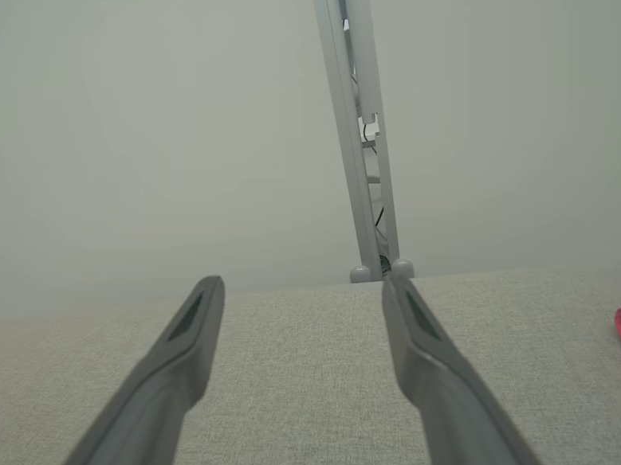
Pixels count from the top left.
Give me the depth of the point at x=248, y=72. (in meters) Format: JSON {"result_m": 0.607}
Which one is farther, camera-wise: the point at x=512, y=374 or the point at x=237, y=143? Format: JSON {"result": "point at x=237, y=143"}
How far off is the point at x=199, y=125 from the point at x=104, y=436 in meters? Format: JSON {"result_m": 0.643}
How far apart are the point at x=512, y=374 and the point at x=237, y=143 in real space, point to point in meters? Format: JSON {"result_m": 0.526}
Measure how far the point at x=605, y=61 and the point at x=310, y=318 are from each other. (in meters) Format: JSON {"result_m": 0.530}
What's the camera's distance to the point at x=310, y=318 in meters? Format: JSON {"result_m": 0.377}
